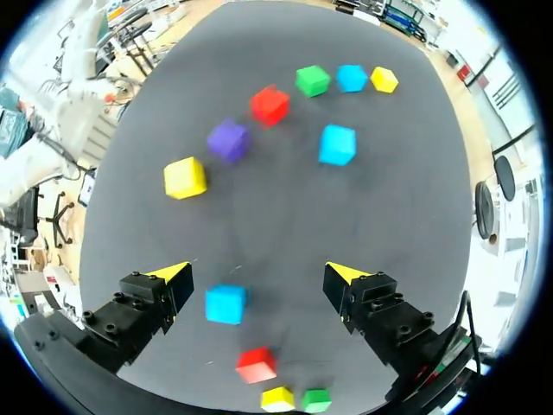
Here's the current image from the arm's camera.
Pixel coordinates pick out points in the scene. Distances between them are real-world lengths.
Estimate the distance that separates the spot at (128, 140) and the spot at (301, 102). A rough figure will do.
approx. 262 millimetres
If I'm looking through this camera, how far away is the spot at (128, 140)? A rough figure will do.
approx. 214 millimetres
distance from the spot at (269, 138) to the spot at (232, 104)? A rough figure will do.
approx. 74 millimetres
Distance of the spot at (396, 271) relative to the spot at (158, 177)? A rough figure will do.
approx. 314 millimetres
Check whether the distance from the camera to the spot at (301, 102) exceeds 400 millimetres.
no
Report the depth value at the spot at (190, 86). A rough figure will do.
approx. 225 millimetres
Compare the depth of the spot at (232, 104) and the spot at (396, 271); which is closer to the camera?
the spot at (396, 271)
